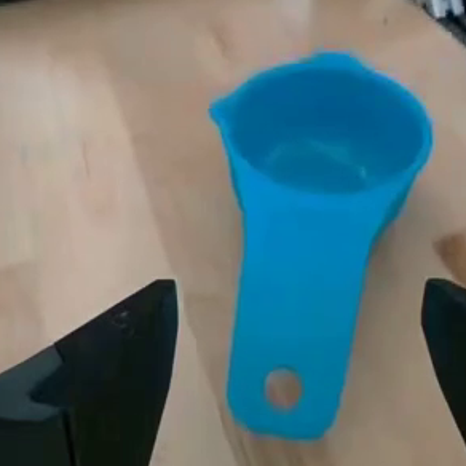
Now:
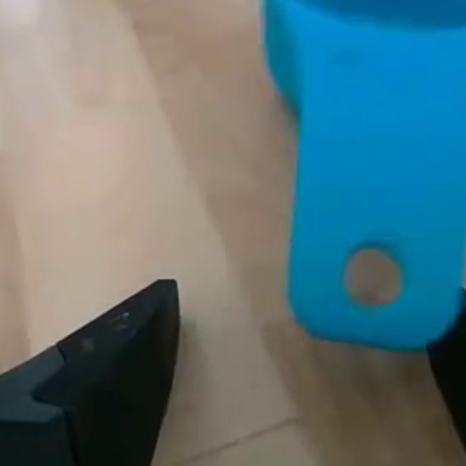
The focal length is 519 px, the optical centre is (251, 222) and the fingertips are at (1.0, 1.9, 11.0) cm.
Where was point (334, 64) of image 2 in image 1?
[267, 220]
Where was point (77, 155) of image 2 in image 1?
[88, 262]
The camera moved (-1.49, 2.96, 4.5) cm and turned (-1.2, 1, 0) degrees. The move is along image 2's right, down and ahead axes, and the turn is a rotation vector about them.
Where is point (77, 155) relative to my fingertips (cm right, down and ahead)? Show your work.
In image 1: (88, 262)
Lens distortion: small
With the camera's turn undone = (88, 262) rotated by (1.2, -1, 0) degrees = (78, 251)
Disparity in y = 251 − 155 = 96 px
Pixels from centre = 251 − 222 = 29 px
Depth = (focal length × move down − pixels from centre × move ahead) / disparity = (519 × 2.96 − 29 × 4.5) / 96 = (1536.24 − 130.5) / 96 = 1405.74 / 96 = 14.6 cm
Right of the camera = (x − centre x) × depth / focal length = (77 − 251) × 14.6 / 519 = -4.9 cm
Down from the camera = (y − centre y) × depth / focal length = (155 − 222) × 14.6 / 519 = -1.9 cm
Offset = (right, down, depth) − fingertips = (-4.9, -1.9, 14.6) − (1.0, 1.9, 11.0) = (-5.9, -3.8, 3.6) cm
Between the fingers? no
